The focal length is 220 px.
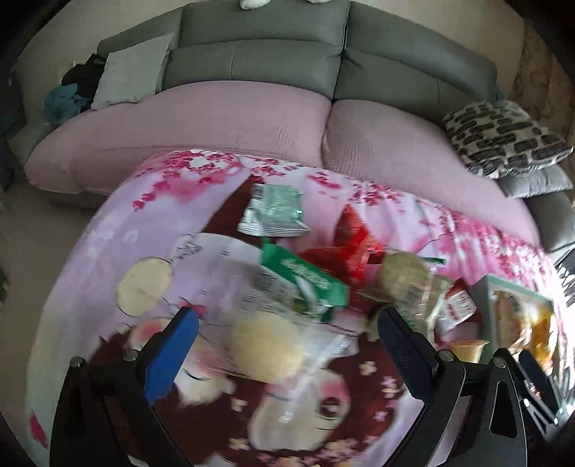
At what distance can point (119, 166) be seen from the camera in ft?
1.290

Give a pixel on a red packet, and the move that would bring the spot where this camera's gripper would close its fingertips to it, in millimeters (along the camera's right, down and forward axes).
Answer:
(354, 237), offset (58, -43, 50)

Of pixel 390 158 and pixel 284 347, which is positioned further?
pixel 390 158

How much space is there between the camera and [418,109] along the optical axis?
0.611 metres

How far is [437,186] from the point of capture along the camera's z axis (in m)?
0.342

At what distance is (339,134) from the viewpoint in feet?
1.478

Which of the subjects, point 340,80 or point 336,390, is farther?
point 340,80

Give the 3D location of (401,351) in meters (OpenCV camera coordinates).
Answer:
(0.051, 0.046, 0.081)

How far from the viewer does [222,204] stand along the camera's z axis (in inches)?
9.76

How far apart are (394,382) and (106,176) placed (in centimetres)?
69.2

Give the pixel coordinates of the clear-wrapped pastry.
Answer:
(268, 347)

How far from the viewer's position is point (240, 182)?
27.6 cm

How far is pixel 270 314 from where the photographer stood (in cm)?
15.2

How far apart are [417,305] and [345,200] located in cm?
17.1

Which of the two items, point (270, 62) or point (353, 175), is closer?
point (353, 175)

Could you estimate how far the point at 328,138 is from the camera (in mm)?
456

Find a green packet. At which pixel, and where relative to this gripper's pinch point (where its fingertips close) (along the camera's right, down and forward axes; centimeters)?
(306,277), offset (1.5, -1.2, 3.4)

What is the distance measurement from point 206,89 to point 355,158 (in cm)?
58.3

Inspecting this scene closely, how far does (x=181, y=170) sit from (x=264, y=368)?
0.934 feet

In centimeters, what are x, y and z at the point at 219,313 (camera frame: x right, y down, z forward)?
(-5.7, 5.6, 17.6)
